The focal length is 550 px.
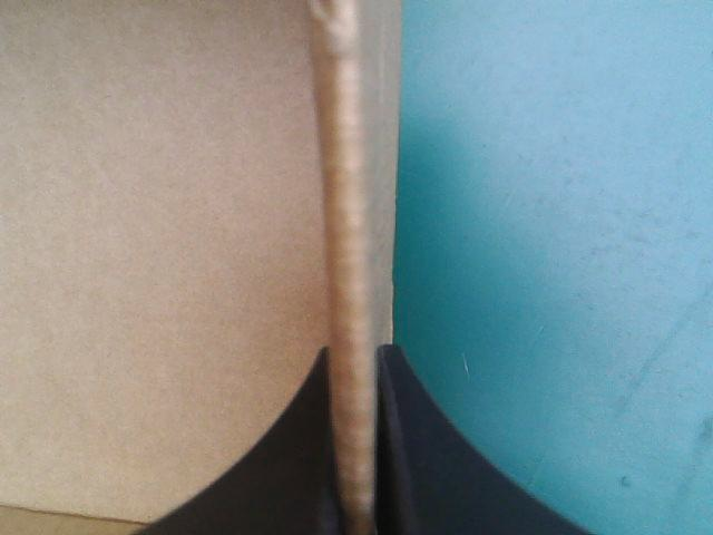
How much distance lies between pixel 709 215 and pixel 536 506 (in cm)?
18.9

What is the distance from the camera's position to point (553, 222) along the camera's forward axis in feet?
0.742

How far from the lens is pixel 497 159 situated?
9.06 inches

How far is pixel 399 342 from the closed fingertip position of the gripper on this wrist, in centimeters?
12.4

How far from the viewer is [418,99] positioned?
0.778ft

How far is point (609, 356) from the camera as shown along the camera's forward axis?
0.223 metres

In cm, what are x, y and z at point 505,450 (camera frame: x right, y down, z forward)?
(6.4, 8.9, 23.5)

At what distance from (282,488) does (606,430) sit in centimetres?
19.7

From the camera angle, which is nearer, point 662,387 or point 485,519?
point 485,519

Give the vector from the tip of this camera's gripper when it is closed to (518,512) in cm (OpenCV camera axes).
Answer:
(1.7, -0.1, -5.8)

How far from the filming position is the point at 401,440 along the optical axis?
0.082m

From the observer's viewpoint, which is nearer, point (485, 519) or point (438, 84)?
point (485, 519)

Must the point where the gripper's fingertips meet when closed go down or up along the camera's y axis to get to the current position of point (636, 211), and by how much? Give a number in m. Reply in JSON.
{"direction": "up", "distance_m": 0.044}

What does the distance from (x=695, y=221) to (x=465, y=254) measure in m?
0.088

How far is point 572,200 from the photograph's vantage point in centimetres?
22.4

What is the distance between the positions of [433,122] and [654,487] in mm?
172

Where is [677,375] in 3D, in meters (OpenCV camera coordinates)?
(0.126, 0.052, 0.217)

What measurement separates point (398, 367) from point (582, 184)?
14.9cm

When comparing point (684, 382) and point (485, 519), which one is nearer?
point (485, 519)

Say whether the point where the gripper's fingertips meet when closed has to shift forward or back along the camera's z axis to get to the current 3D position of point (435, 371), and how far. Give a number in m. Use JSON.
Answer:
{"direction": "forward", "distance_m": 0.119}

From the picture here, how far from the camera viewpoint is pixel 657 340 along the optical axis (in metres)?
0.218

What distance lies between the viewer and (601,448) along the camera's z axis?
0.226m

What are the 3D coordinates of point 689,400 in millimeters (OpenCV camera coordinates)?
(130, 62, 217)

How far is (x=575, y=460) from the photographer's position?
8.99 inches

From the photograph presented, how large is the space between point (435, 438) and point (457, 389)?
0.164 m
